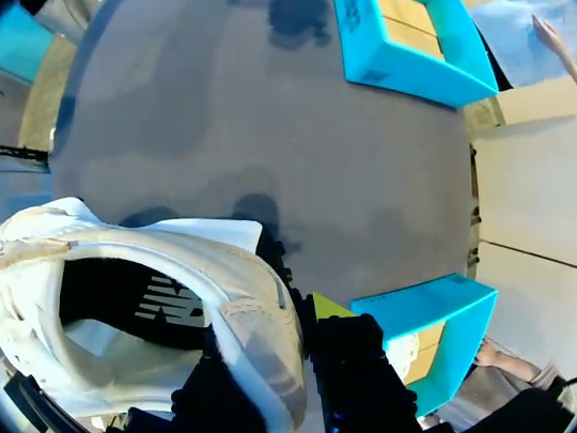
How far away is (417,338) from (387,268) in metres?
0.17

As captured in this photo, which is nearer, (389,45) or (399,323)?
(389,45)

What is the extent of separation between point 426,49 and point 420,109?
0.618 feet

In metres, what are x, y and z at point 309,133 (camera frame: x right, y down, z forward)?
(0.033, -0.136, 0.348)

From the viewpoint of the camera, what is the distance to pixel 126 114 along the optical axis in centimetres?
29.8

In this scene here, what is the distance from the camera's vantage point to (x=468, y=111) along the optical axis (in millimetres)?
1249

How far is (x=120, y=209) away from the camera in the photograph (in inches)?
12.48

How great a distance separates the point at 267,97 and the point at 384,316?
0.41 meters

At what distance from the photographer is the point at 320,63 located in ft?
1.10

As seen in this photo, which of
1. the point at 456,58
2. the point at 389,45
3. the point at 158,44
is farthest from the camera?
the point at 456,58

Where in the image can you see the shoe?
[141,269]

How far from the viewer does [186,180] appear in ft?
1.08

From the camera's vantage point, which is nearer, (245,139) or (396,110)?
(245,139)

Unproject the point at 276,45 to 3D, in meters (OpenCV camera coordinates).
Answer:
(-0.025, -0.307, 0.320)

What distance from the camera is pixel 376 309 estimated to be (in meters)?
0.35

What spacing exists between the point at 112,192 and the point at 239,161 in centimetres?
24.5

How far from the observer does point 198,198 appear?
337 millimetres

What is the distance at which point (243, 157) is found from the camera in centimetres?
33.9
